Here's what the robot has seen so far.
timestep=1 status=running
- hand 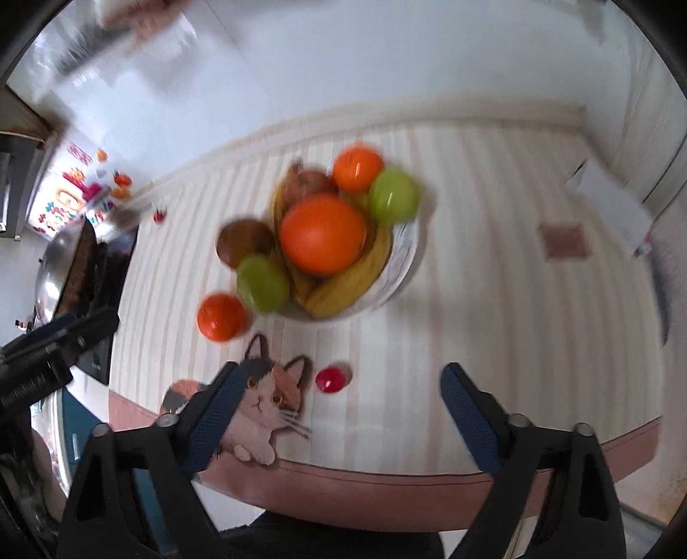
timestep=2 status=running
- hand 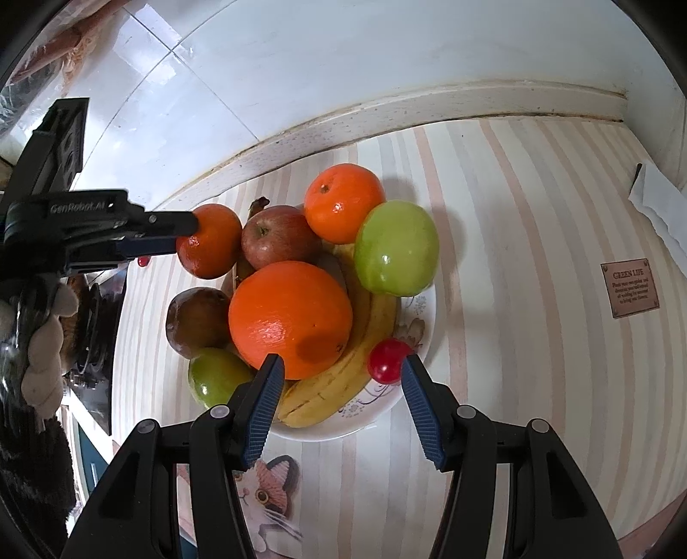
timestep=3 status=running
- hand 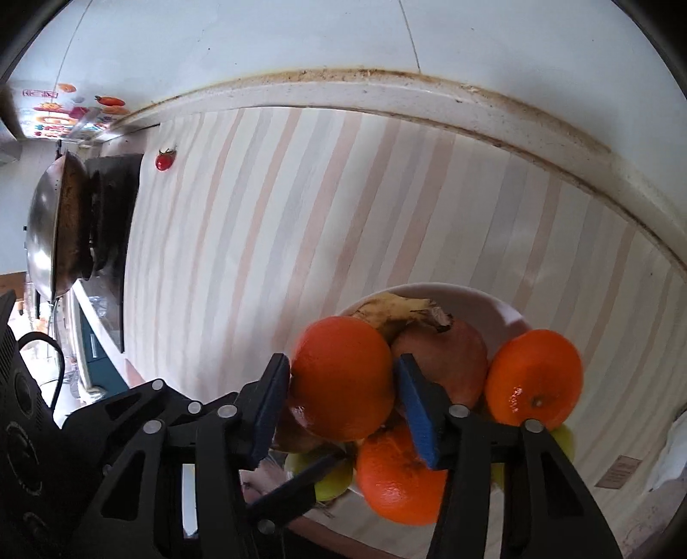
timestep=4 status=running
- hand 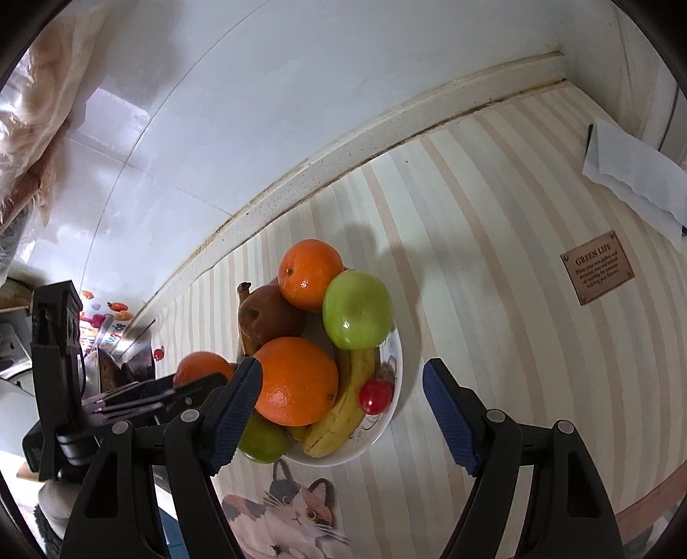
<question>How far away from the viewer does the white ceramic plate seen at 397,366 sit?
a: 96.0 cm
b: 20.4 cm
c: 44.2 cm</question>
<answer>b</answer>
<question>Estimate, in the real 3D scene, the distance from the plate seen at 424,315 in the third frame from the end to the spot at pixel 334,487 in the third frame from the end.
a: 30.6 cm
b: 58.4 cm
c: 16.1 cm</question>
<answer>c</answer>
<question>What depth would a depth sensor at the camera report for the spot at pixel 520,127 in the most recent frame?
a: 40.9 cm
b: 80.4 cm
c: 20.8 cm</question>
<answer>c</answer>
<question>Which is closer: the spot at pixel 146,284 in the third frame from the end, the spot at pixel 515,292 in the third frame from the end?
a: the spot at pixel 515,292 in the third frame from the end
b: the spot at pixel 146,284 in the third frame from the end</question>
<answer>a</answer>
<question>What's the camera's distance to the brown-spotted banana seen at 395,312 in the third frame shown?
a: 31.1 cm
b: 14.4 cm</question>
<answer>b</answer>
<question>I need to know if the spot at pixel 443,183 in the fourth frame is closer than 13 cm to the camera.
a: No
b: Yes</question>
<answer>a</answer>
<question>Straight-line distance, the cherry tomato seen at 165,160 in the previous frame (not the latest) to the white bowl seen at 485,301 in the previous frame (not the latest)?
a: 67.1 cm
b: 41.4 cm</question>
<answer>b</answer>
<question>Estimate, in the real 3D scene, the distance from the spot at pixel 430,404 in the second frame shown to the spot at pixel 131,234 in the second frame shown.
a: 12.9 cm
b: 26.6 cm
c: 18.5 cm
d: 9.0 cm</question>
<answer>c</answer>
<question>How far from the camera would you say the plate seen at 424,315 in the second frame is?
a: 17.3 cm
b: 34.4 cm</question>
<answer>a</answer>
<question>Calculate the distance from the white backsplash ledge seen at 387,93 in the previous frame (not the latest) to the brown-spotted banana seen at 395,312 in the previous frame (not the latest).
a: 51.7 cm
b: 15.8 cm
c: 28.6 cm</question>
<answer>b</answer>
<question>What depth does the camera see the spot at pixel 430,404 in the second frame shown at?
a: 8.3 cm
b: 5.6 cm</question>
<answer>a</answer>
